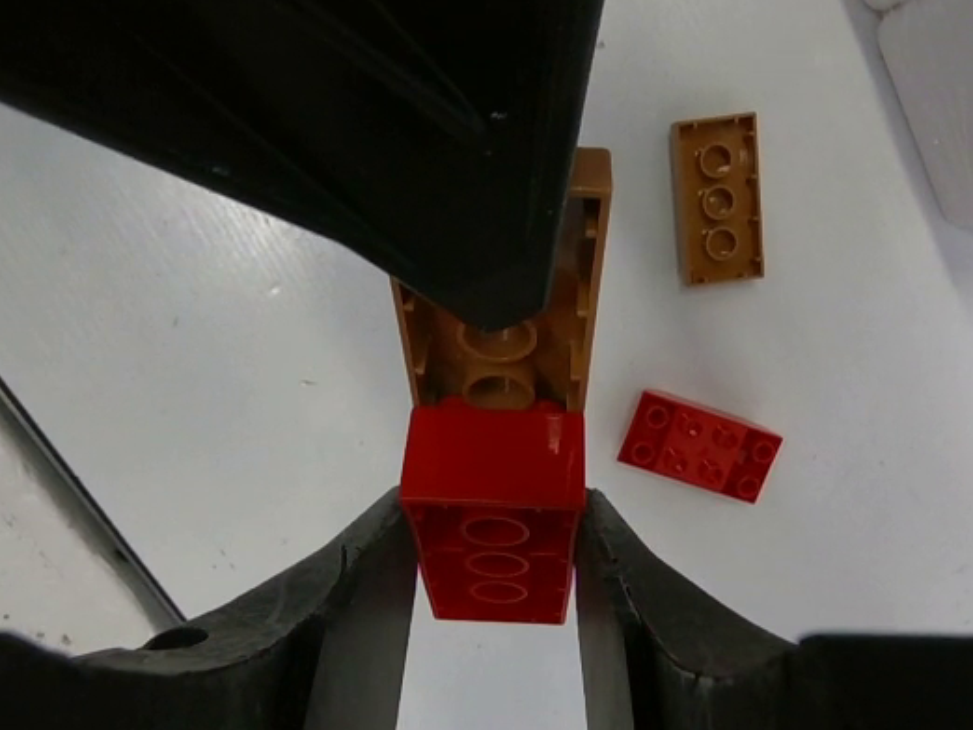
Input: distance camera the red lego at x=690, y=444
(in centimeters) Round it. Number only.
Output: 30
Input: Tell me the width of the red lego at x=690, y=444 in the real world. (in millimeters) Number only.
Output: 32
